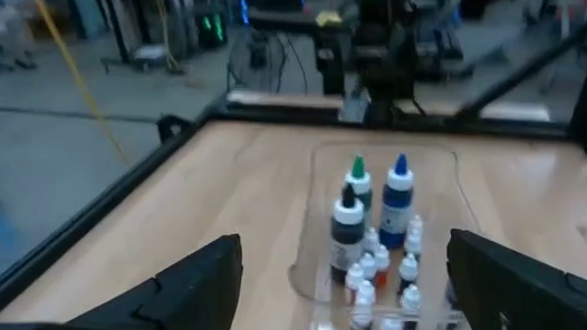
Prompt: Guess how far the spot at pixel (250, 126) is from the lens. Measure in mm. A rough figure will do. Reply in plain English.
Response: 756 millimetres or so.

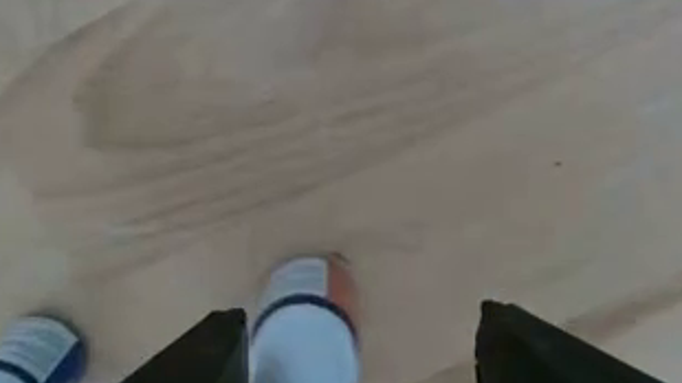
Prompt: Guess how far the spot at pixel (265, 357) is from the lens. Measure in mm. A rough figure will do. Reply in plain English.
Response: 110 millimetres or so.

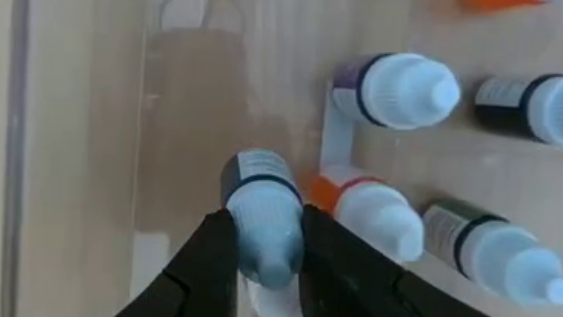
Prompt: Guess how far the spot at pixel (140, 170) is from the lens. Measure in mm. A rough figure will do. Reply in plain English.
Response: 139 millimetres or so.

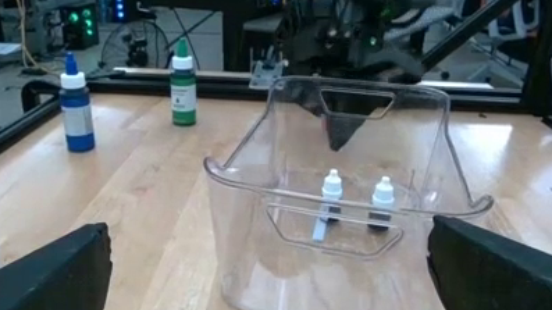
Prompt: Guess how far the spot at pixel (24, 266) is from the lens. Measure in mm. A rough figure will do. Reply in plain English.
Response: 74 millimetres or so.

